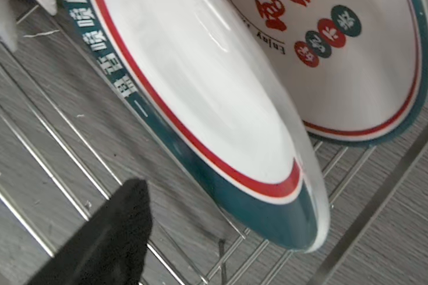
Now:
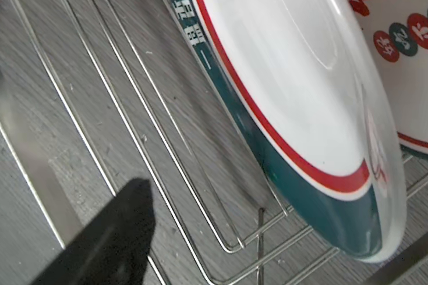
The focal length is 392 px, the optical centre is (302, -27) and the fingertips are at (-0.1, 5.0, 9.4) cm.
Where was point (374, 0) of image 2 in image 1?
[287, 15]
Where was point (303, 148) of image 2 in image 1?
[247, 168]
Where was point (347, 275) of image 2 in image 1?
[301, 272]
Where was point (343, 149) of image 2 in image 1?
[277, 155]
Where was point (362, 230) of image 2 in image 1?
[304, 223]
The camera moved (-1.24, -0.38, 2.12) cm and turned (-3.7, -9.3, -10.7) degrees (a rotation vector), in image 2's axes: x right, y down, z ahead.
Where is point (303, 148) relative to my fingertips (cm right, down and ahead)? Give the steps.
In image 1: (247, 168)
Lens distortion: small
With the camera's turn undone = (247, 168) rotated by (3.7, 9.3, 10.7) degrees = (280, 128)
Disparity in x = 280 − 303 = -23 px
Pixels from centre = 280 − 302 = -22 px
Depth = (focal length × move right − pixels from centre × move ahead) / disparity = (392 × (-1.24) − (-22) × 2.12) / (-23) = (-486.08 − (-46.64)) / (-23) = -439.44 / (-23) = 19.1 cm
Right of the camera ≈ 0.1 cm
Down from the camera ≈ 8.0 cm
Offset = (right, down, depth) − fingertips = (0.1, 8.0, 19.1) − (-0.1, 5.0, 9.4) = (0.2, 3.0, 9.7) cm
Between the fingers? no
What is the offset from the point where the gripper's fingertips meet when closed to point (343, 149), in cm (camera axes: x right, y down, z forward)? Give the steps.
In image 1: (277, 155)
Lens distortion: small
With the camera's turn undone = (277, 155) rotated by (3.7, 9.3, 10.7) degrees = (310, 123)
Disparity in x = 310 − 343 = -33 px
Pixels from centre = 310 − 302 = 8 px
Depth = (focal length × move right − pixels from centre × move ahead) / disparity = (392 × (-1.24) − 8 × 2.12) / (-33) = (-486.08 − 16.96) / (-33) = -503.04 / (-33) = 15.2 cm
Right of the camera ≈ 1.6 cm
Down from the camera ≈ 6.4 cm
Offset = (right, down, depth) − fingertips = (1.6, 6.4, 15.2) − (-0.1, 5.0, 9.4) = (1.7, 1.4, 5.8) cm
Between the fingers? no
